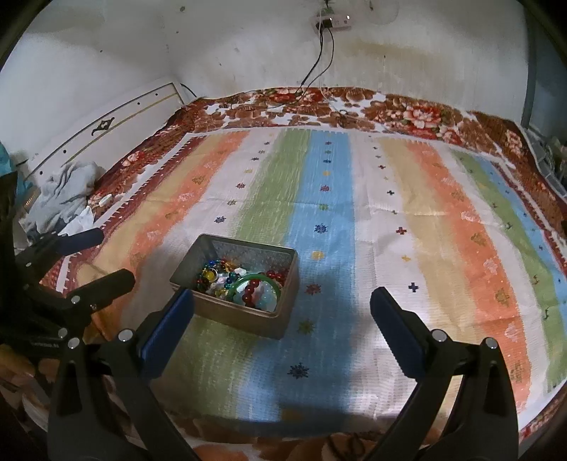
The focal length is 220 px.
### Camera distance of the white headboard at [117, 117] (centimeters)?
about 74.6 centimetres

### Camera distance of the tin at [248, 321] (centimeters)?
about 22.6 centimetres

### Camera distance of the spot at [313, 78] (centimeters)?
about 92.7 centimetres

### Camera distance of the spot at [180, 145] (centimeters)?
about 75.5 centimetres

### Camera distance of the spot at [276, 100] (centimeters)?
about 95.5 centimetres

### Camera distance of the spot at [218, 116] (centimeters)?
about 90.8 centimetres

